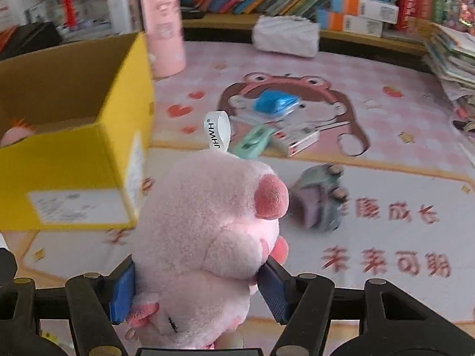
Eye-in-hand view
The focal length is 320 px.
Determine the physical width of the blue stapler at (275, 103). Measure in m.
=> ~0.053 m
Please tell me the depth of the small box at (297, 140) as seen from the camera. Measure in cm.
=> ~35.0 cm
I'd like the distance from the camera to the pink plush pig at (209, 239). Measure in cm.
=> ~11.8 cm
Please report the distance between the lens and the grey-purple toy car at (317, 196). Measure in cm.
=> ~26.0 cm
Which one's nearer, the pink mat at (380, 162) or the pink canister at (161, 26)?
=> the pink mat
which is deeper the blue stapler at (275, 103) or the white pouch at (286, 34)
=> the white pouch
